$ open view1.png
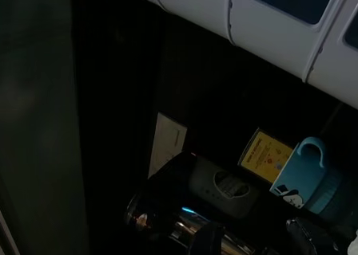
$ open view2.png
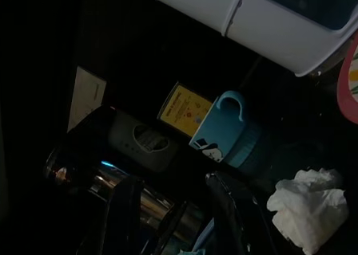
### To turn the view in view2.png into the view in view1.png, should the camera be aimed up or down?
up

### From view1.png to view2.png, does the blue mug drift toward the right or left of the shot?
left

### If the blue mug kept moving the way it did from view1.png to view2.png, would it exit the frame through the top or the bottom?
the top

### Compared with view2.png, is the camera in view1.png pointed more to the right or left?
left

